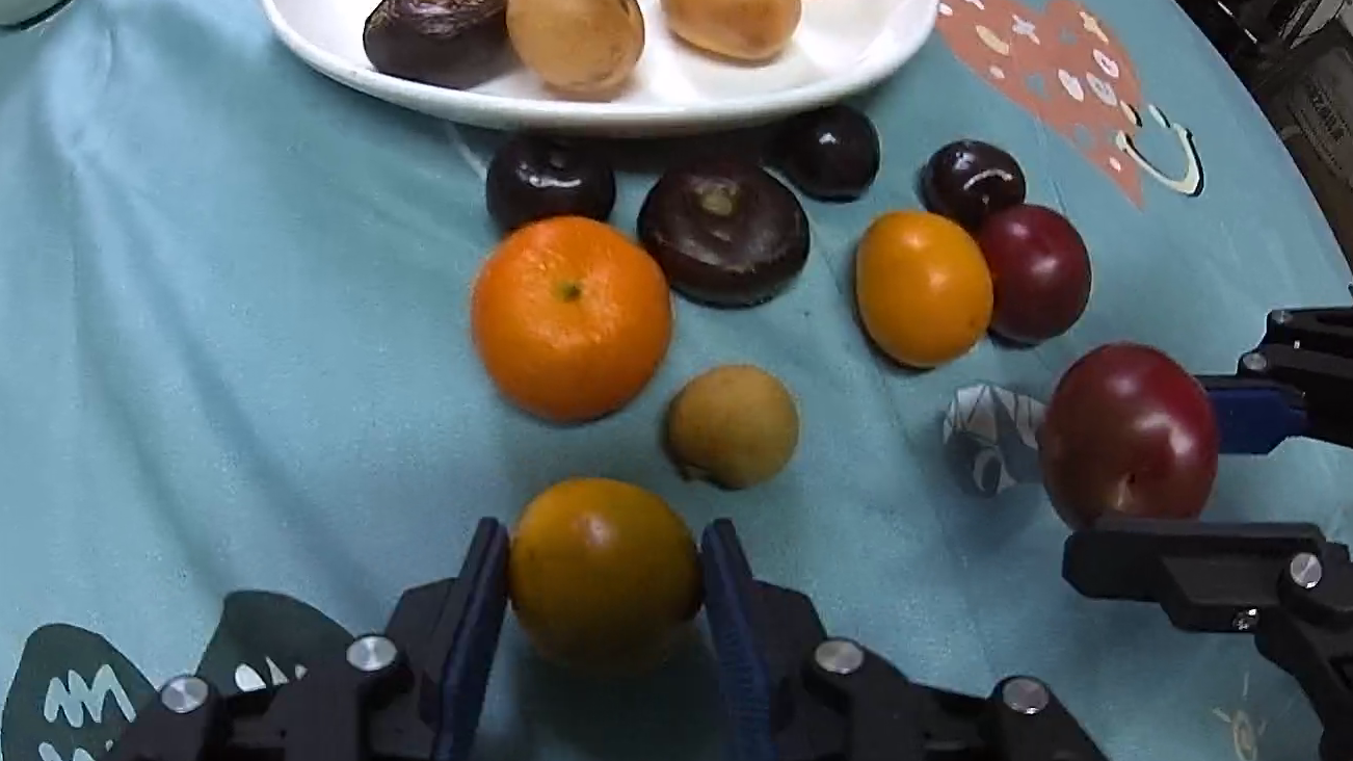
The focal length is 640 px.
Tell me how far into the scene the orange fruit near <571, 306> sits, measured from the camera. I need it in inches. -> 5.0
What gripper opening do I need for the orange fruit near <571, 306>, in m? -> 0.043
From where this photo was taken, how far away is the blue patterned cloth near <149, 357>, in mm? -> 148
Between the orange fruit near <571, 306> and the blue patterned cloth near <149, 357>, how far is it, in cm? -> 12.4
